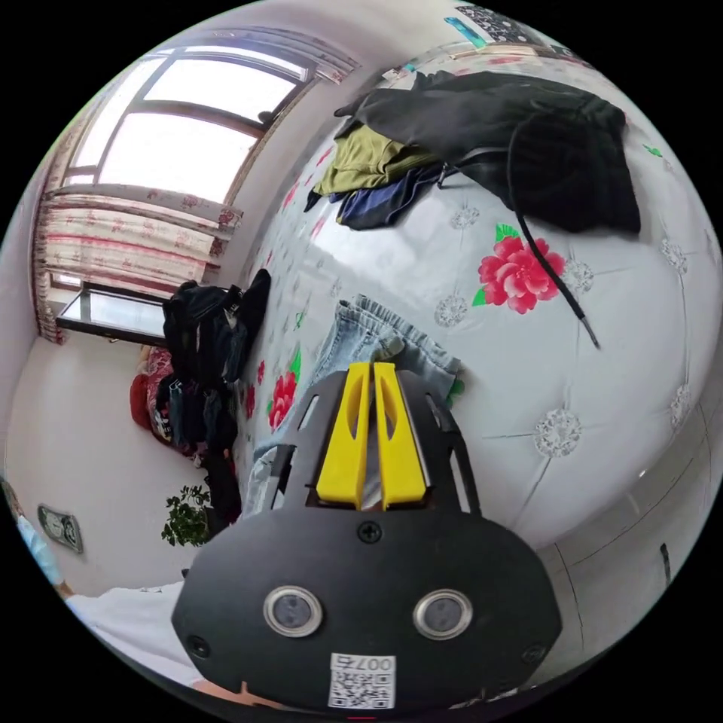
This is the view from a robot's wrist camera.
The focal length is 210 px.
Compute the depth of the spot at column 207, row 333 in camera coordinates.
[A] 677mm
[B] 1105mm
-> [A]
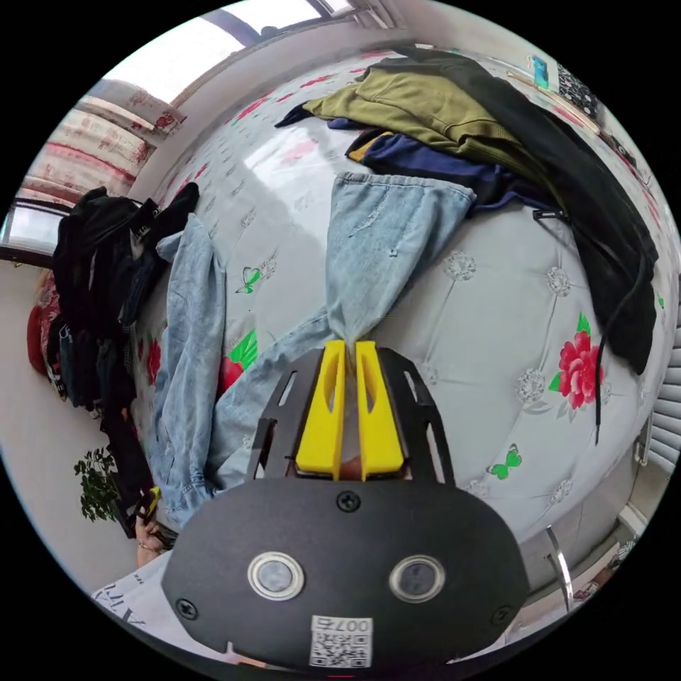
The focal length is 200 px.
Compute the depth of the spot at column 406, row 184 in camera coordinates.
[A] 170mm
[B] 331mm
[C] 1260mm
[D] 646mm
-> [A]
